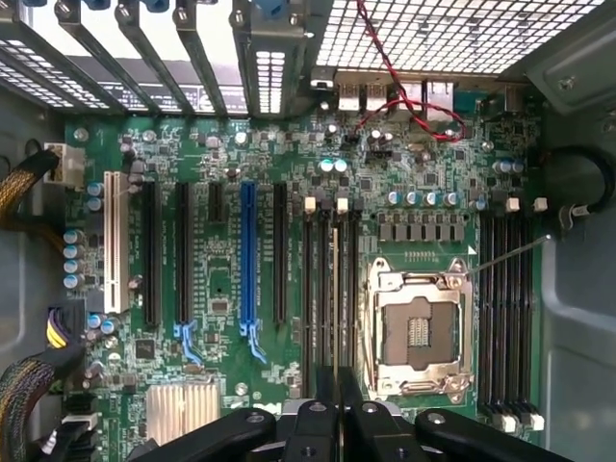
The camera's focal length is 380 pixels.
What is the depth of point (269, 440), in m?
0.090
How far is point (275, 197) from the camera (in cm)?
24.4
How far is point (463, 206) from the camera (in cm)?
26.4
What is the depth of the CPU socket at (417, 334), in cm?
26.3
